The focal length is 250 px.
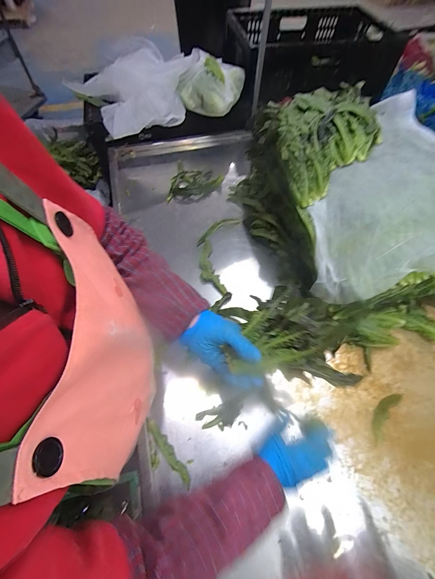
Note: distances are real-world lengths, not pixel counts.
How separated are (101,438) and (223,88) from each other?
3.271ft

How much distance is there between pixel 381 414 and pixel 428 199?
0.444m

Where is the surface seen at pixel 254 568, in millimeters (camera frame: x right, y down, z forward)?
(60, 457, 417)

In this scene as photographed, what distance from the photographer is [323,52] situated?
3.545ft

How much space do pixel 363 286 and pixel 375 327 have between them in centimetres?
13.3

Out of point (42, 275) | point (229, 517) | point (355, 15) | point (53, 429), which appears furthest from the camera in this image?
point (355, 15)

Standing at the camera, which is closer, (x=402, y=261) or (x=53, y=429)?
(x=53, y=429)

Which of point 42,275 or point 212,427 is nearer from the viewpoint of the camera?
point 42,275

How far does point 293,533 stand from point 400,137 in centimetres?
88.0

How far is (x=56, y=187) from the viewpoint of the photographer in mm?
238

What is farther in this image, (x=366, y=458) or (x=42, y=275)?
(x=366, y=458)

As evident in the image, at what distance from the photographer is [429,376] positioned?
22.27 inches

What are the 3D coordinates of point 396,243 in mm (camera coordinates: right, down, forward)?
(359, -92, 512)

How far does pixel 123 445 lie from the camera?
0.294 meters

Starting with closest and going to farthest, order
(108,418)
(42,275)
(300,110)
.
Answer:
(42,275)
(108,418)
(300,110)

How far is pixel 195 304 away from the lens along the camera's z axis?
15.86 inches

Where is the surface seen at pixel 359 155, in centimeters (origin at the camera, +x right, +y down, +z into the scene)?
(31.9, -30.0, 57.2)

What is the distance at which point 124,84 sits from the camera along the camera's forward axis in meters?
0.875

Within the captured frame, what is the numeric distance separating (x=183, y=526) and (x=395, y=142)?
863 millimetres

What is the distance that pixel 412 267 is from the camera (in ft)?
1.618

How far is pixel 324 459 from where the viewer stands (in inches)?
18.61

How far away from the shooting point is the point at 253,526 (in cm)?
35.4

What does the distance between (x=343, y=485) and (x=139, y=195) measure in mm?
1033
